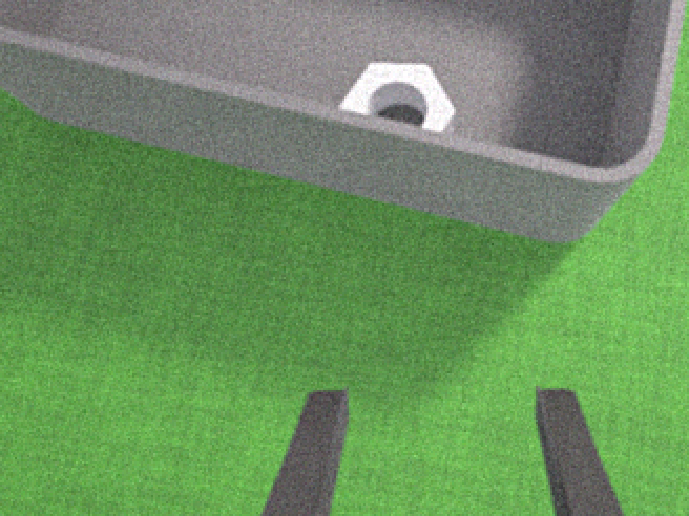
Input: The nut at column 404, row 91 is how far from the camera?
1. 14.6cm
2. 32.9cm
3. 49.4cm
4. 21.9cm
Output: 4
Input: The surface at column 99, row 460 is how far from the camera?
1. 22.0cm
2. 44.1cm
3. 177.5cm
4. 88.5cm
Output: 1
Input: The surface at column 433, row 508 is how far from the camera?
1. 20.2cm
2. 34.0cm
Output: 1
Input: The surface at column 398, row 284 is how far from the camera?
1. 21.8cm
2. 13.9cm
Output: 1
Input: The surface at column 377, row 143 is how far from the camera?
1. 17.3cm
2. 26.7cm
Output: 1
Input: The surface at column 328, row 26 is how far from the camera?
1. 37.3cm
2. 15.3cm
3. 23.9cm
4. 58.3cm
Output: 3
